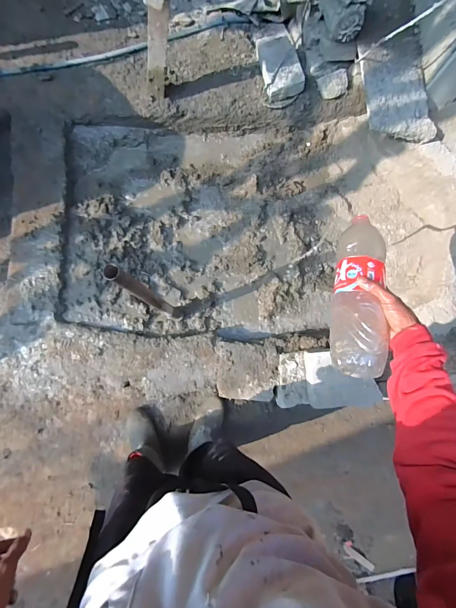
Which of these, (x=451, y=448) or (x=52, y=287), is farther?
(x=52, y=287)

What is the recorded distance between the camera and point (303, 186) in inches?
57.90

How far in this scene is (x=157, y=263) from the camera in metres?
1.330

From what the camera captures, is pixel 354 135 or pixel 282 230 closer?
pixel 282 230

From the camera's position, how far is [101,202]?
1309mm

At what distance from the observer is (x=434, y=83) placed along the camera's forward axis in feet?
4.211

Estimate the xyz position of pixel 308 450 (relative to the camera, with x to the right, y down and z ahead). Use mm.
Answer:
(329, 595, 1325)

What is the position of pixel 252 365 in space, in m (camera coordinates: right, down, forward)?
(0.092, 0.228, 1.214)

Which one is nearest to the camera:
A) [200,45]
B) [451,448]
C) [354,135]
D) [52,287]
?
[451,448]

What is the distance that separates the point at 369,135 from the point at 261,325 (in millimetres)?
963

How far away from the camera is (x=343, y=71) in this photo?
1.315 m

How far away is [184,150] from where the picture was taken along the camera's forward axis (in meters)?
1.455

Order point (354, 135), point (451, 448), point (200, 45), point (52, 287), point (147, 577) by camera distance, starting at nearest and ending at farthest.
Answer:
1. point (147, 577)
2. point (451, 448)
3. point (52, 287)
4. point (200, 45)
5. point (354, 135)

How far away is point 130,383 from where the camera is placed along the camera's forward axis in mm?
1185

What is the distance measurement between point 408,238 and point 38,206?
4.936 ft

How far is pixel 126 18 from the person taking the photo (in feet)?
4.398

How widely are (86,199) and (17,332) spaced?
601 millimetres

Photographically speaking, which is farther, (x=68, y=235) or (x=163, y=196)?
(x=163, y=196)

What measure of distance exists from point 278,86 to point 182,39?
44.8 cm

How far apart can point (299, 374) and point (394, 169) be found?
3.083 feet

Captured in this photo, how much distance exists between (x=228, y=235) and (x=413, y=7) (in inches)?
46.61

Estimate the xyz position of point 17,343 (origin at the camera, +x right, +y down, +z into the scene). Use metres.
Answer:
(-0.839, 0.159, 1.298)

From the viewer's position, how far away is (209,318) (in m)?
1.322
